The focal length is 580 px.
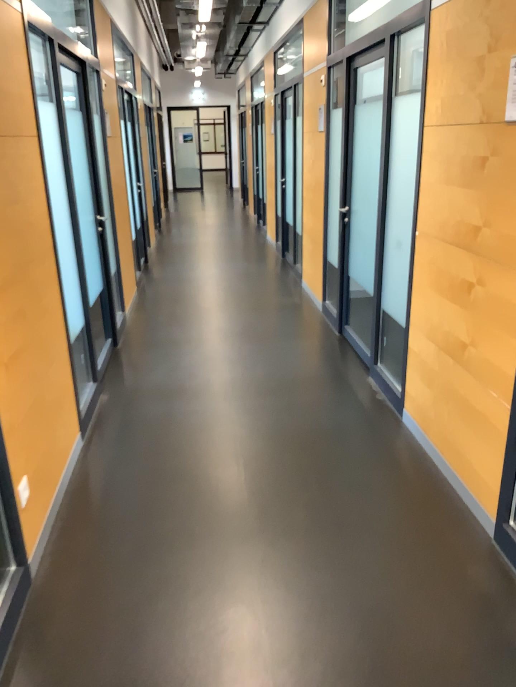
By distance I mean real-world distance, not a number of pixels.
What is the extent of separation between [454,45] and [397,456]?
6.23 ft

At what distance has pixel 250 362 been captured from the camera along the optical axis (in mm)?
4191

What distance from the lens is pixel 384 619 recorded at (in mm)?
1943

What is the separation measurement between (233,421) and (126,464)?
0.69m

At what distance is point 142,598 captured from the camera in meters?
2.06

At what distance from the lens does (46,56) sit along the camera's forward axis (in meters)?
3.03

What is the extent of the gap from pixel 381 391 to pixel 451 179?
1.49m

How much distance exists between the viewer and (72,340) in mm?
2986

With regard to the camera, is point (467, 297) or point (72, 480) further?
point (72, 480)

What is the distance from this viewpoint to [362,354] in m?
4.13

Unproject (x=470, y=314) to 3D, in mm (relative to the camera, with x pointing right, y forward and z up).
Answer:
(889, 2398, 92)

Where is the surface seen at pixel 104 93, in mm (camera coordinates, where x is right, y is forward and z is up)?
(-1208, 4574, 1926)

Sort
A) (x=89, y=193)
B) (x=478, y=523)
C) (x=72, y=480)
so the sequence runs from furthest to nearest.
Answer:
1. (x=89, y=193)
2. (x=72, y=480)
3. (x=478, y=523)

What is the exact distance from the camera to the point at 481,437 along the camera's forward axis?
2363 millimetres

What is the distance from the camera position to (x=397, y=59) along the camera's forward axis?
332 centimetres

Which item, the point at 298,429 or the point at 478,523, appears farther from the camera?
the point at 298,429

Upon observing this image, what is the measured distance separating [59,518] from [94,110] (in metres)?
2.96

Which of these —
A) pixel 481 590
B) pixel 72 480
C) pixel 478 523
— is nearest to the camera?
pixel 481 590

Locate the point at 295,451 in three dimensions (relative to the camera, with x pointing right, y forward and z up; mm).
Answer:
(202, 2996, -599)

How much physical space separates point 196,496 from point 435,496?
3.56 ft

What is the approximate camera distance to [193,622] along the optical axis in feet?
6.38

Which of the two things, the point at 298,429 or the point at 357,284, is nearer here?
the point at 298,429

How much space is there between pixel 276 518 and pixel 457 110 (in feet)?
6.18
